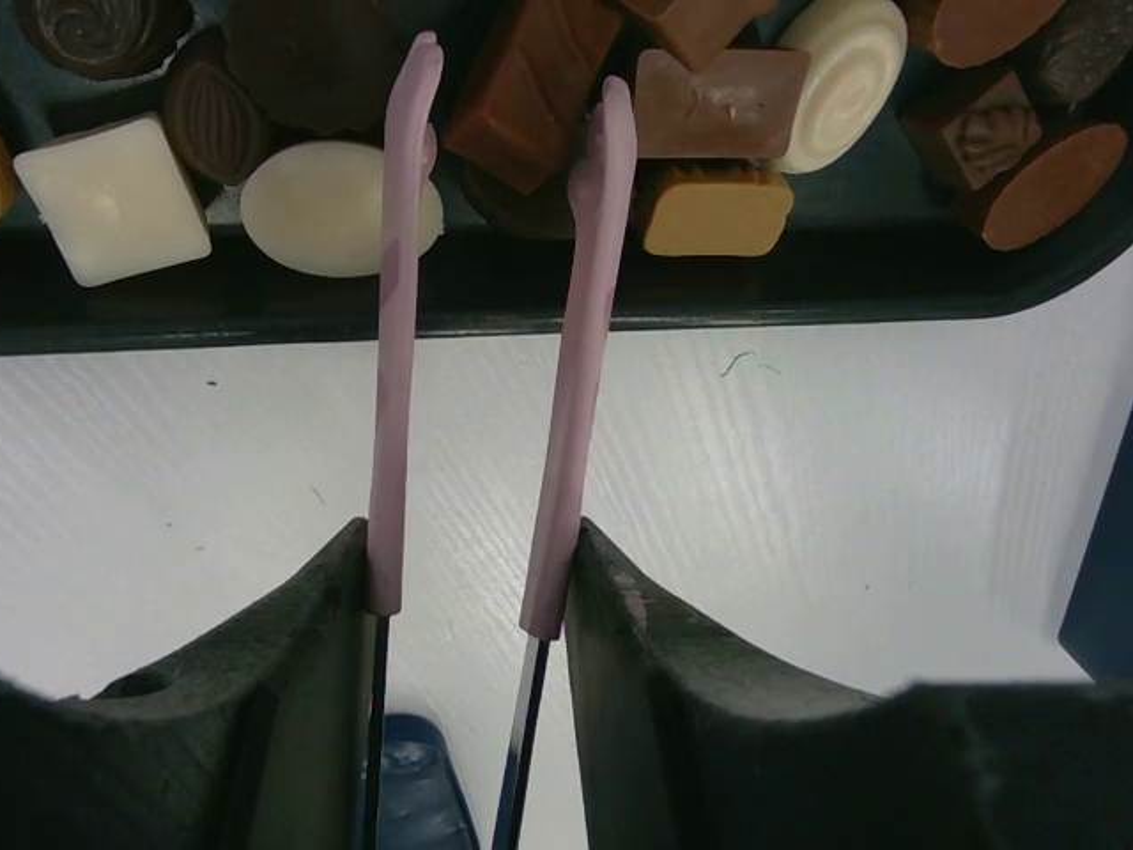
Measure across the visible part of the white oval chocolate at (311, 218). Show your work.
Real span ≈ 2.6 cm
Edges: (311, 142), (311, 273)
Span in pixels = 273 - 142 = 131 px
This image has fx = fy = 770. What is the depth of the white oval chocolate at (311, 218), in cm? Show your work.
Distance = focal length · real span / span in pixels = 770 · 2.6 / 131 = 15.3 cm
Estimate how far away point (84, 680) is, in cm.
24.6
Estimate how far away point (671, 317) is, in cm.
17.1
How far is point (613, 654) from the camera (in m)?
0.09
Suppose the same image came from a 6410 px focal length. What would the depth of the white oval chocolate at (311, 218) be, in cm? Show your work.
Distance = focal length · real span / span in pixels = 6410 · 2.6 / 131 = 127.2 cm
